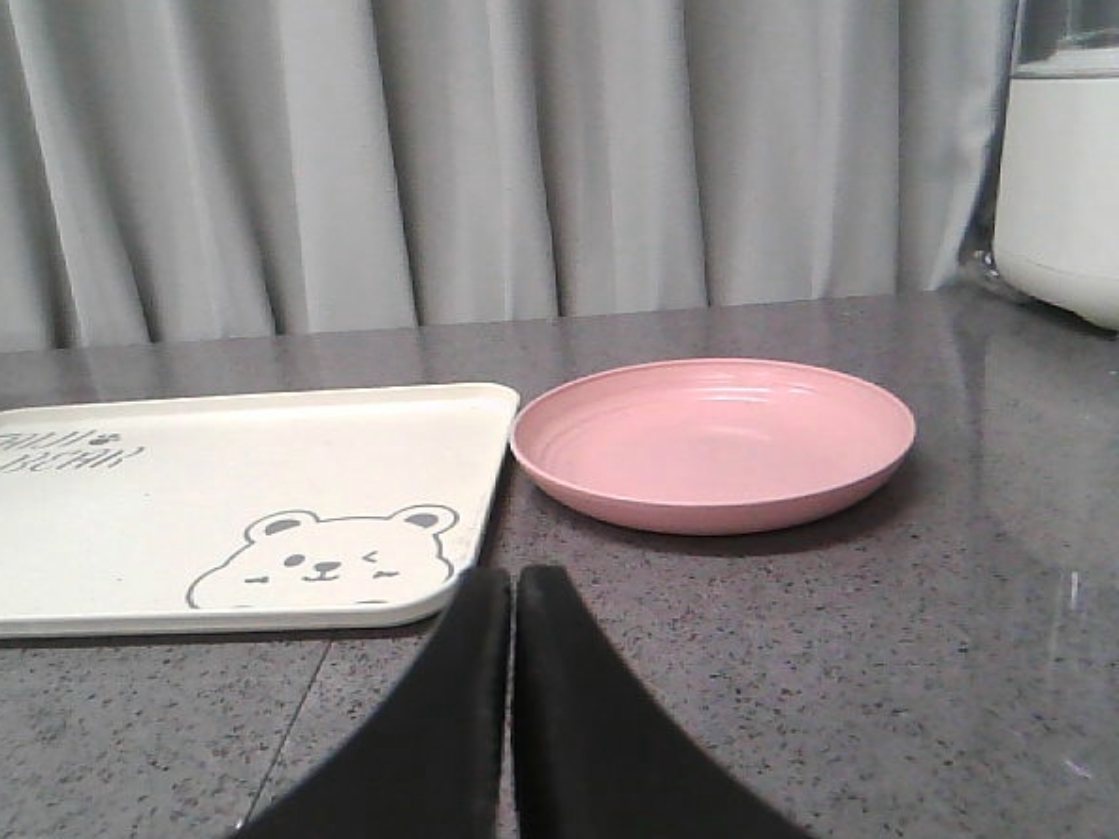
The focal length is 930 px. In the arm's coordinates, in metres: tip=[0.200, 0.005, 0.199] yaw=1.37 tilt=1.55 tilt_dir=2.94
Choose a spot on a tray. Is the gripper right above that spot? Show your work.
Tray: at (309, 508)
Going straight down, the gripper lands: below the picture
Gap right in the picture: about -0.112 m
Gap up in the picture: about 0.322 m
Picture right, in the arm's axes = (cos(yaw), sin(yaw)) = (cos(1.37), sin(1.37)) = (0.199, 0.980)
Picture up, in the arm's axes = (-sin(yaw), cos(yaw)) = (-0.980, 0.199)
Move = gap right * picture right + gap up * picture up = -0.112 * (0.199, 0.980) + 0.322 * (-0.980, 0.199) = (-0.338, -0.046) m
Goal = tip + move = (0.200, 0.005) + (-0.338, -0.046) = (-0.138, -0.041) m
Distance to move = sqrt((-0.338)^2 + (-0.046)^2) = 0.341 m
Lined up (within 0.02 m)? 0.341 >= 0.02, so no
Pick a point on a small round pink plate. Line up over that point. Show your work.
Small round pink plate: at (681, 445)
Going straight down, the gripper lands: below the picture
Gap right in the picture: about 0.083 m
Gap up in the picture: about 0.356 m
Picture right, in the arm's axes = (cos(yaw), sin(yaw)) = (cos(1.37), sin(1.37)) = (0.199, 0.980)
Picture up, in the arm's axes = (-sin(yaw), cos(yaw)) = (-0.980, 0.199)
Move = gap right * picture right + gap up * picture up = 0.083 * (0.199, 0.980) + 0.356 * (-0.980, 0.199) = (-0.332, 0.152) m
Goal = tip + move = (0.200, 0.005) + (-0.332, 0.152) = (-0.132, 0.157) m
Distance to move = sqrt((-0.332)^2 + 0.152^2) = 0.365 m
Lined up already (within 0.02 m)? 0.365 >= 0.02, so no
